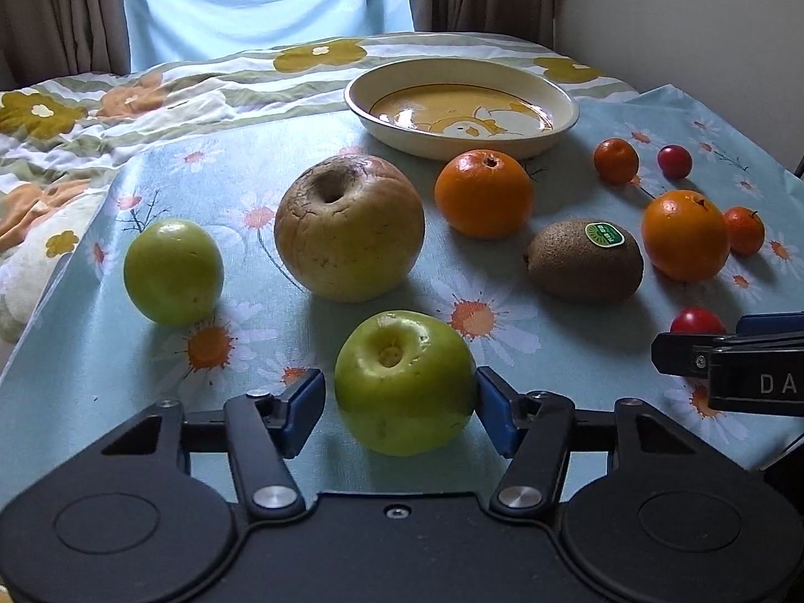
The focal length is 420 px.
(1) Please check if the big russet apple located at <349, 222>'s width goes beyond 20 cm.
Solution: Nope.
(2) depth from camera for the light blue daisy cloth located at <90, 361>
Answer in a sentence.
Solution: The light blue daisy cloth located at <90, 361> sits 18.1 cm from the camera.
